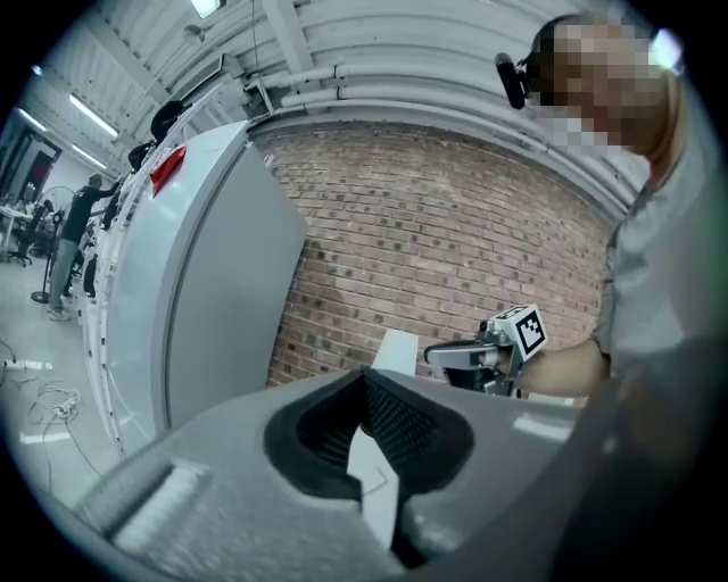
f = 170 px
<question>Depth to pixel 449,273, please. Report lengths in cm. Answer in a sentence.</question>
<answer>Looking through the camera, pixel 449,273 is about 75.6 cm away.</answer>
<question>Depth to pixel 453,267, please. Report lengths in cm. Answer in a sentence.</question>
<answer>Looking through the camera, pixel 453,267 is about 75.8 cm away.</answer>
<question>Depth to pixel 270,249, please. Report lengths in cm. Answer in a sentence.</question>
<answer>Looking through the camera, pixel 270,249 is about 56.4 cm away.</answer>
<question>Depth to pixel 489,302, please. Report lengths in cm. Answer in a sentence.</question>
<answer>Looking through the camera, pixel 489,302 is about 71.0 cm away.</answer>
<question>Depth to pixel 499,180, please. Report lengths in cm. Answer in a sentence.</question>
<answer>Looking through the camera, pixel 499,180 is about 81.4 cm away.</answer>
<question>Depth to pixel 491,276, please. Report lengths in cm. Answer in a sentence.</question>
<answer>Looking through the camera, pixel 491,276 is about 72.8 cm away.</answer>
